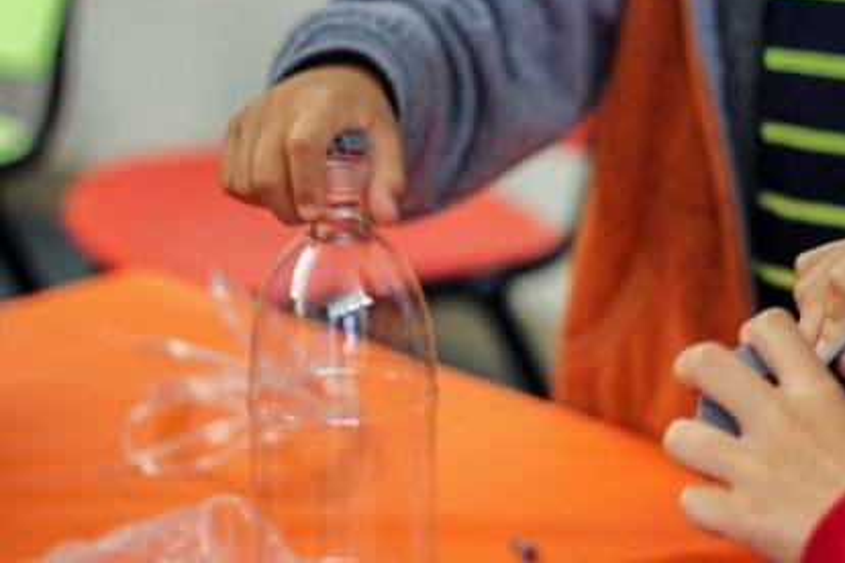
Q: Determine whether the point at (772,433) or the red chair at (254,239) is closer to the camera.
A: The point at (772,433), by the look of it.
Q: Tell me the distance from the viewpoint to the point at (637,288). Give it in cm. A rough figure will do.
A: 153 cm.
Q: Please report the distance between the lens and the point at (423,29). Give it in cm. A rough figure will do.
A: The depth is 138 cm.
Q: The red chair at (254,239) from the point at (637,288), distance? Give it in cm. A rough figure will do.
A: 77 cm or so.
